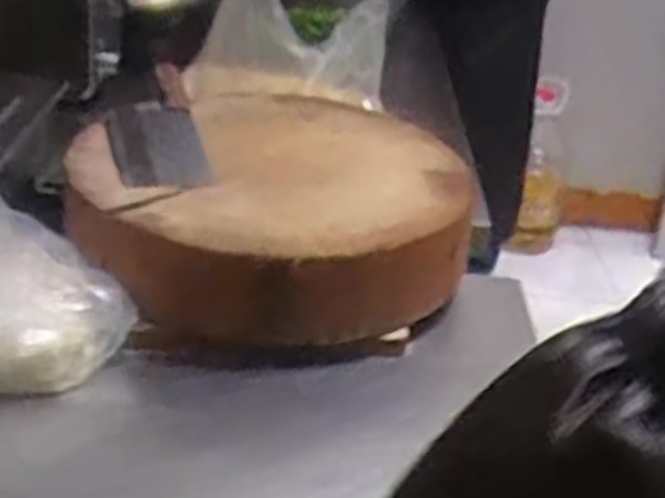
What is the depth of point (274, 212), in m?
0.978
